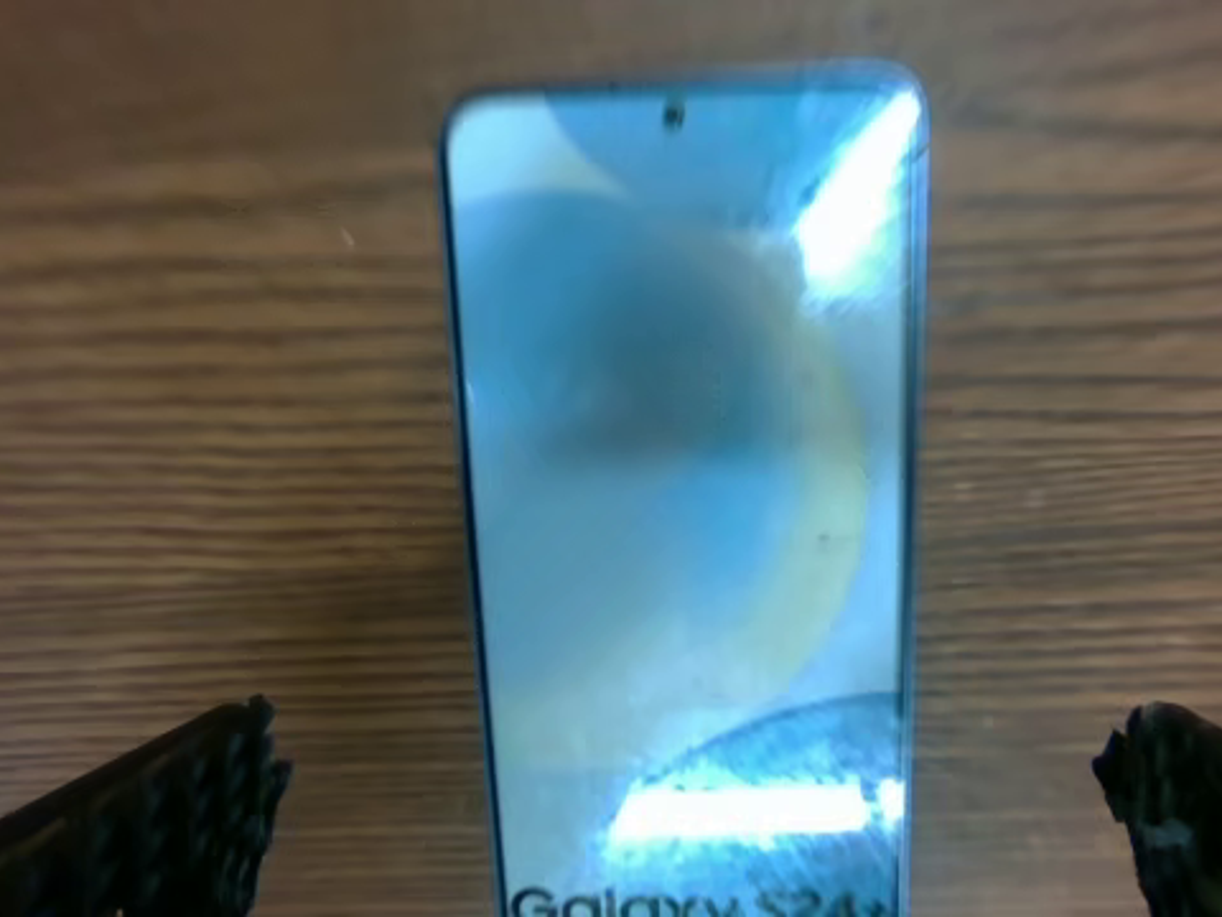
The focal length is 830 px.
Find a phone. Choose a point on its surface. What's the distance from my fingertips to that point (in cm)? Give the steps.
Where the fingertips would meet: at (661, 753), depth ≈ 9.5 cm
Phone: at (688, 485), depth ≈ 13.8 cm
Forward = object depth − fingertip depth = 13.8 − 9.5 = 4.3 cm
Right of the fingertips ≈ 0.4 cm
Down from the fingertips ≈ -3.0 cm
Straight-line distance = √(forward² + right² + down²) = √(4.3² + 0.4² + (-3.0)²) = 5.3 cm
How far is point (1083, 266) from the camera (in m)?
0.14
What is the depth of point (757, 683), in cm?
14.3
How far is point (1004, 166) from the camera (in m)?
0.13
